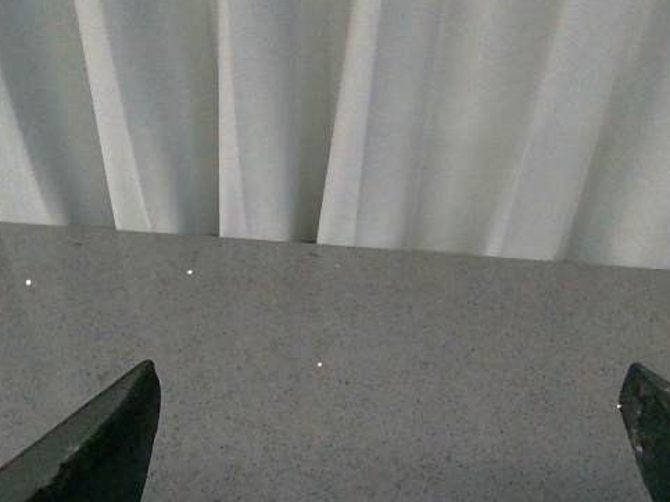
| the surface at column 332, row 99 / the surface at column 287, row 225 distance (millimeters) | 158 |
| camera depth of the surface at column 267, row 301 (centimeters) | 56.7 |
